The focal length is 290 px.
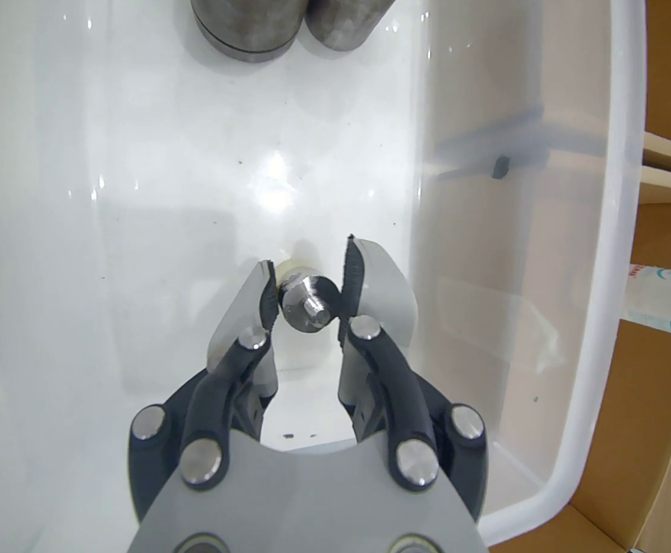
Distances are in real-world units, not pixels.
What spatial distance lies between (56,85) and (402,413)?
0.603 ft

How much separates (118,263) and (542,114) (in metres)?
0.192

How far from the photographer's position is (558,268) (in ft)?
0.336

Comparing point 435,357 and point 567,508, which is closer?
point 435,357

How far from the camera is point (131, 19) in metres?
0.113

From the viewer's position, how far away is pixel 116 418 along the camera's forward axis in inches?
5.66

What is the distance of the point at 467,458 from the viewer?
65 mm

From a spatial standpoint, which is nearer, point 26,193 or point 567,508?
point 26,193

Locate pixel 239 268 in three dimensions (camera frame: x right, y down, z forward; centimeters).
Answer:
(-5.3, -0.4, 15.2)

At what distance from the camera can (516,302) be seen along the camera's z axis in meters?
0.118

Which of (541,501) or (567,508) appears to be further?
(567,508)

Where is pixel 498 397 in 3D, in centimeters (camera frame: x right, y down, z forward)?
(7.2, 5.4, 13.0)

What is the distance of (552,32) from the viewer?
9.4 centimetres

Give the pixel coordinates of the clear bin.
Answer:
(614, 259)

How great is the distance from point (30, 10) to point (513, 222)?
0.739 ft

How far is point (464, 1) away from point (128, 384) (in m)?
0.258

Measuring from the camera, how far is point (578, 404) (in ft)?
0.336

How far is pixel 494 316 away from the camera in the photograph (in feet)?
0.426
